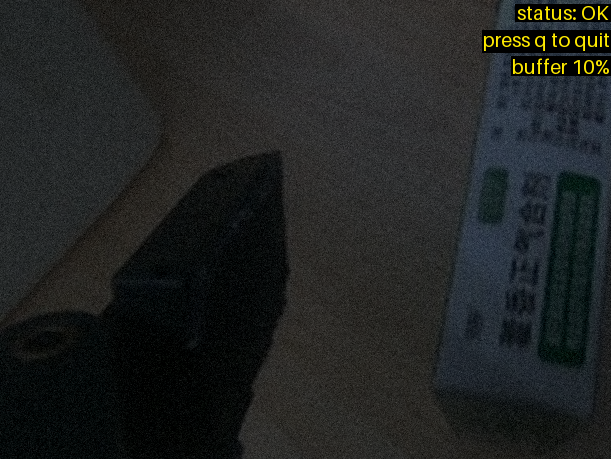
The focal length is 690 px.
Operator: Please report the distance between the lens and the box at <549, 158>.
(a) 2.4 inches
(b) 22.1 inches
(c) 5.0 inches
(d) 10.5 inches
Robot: c
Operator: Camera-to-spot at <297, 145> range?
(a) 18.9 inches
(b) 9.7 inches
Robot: b
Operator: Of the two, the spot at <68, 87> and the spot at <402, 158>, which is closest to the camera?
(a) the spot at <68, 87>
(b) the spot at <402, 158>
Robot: a
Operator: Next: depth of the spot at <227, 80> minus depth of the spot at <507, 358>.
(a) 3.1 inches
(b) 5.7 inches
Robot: b
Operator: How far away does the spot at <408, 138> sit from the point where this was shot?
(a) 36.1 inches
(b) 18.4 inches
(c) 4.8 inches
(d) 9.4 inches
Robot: d
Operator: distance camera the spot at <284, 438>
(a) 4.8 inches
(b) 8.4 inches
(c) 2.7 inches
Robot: b
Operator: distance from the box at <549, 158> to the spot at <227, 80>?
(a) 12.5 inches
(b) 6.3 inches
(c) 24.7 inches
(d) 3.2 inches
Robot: b
